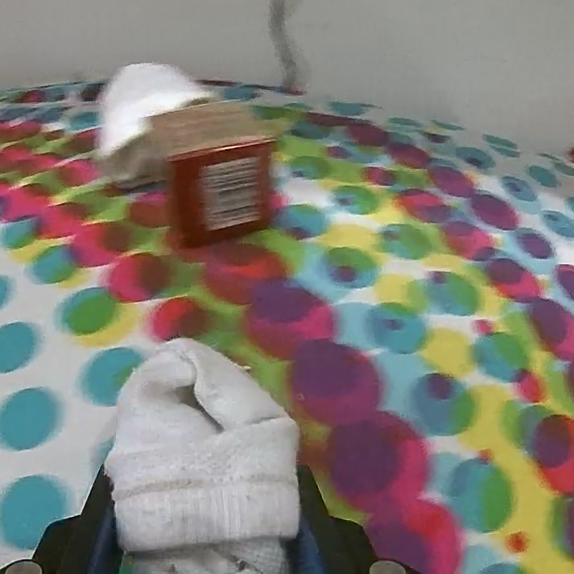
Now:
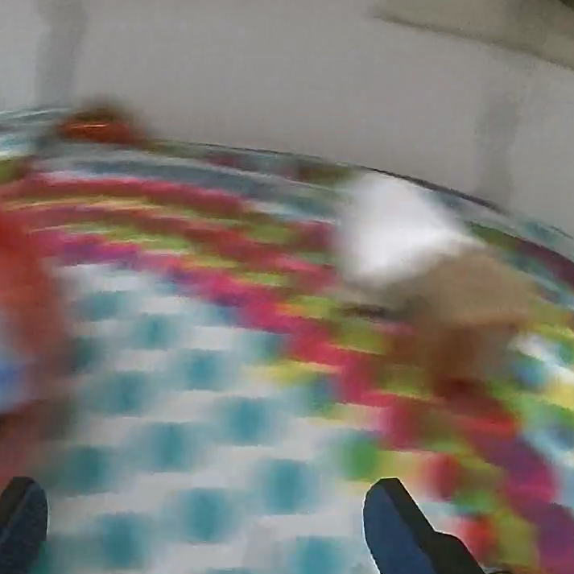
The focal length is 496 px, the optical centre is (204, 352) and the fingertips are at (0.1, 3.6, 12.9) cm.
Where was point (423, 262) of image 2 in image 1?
[152, 122]
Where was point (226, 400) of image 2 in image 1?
out of view
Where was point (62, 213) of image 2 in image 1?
out of view
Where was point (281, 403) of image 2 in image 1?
[22, 276]
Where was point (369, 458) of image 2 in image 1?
[102, 312]
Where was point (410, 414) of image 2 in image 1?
[152, 268]
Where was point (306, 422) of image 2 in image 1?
[43, 288]
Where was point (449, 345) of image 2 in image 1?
[181, 195]
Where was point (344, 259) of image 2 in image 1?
[100, 146]
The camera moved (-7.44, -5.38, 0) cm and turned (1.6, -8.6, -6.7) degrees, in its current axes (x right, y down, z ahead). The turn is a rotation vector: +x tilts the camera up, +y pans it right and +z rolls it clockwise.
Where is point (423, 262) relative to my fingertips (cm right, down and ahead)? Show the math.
In image 1: (152, 122)
Lens distortion: too large to triangulate
Depth by eye: about 19.6 cm
Right of the camera: about 9.4 cm
Down from the camera: about -3.9 cm
From the fingertips = (right, down, depth) - fingertips = (9.4, -3.9, 19.6) - (0.1, 3.6, 12.9) = (9.3, -7.5, 6.7) cm
Would the fingertips close on that exact spot? no
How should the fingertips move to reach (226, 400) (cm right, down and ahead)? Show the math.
In image 1: out of view, so can't triangulate
Depth by eye: about 20.9 cm
Right of the camera = (x - centre x) * depth / focal length = (226 - 204) * 20.9 / 496 = 0.9 cm
Down from the camera = (y - centre y) * depth / focal length = (400 - 352) * 20.9 / 496 = 2.0 cm
From the fingertips = (right, down, depth) - fingertips = (0.9, 2.0, 20.9) - (0.1, 3.6, 12.9) = (0.8, -1.6, 8.0) cm
Would the fingertips close on that exact spot? no
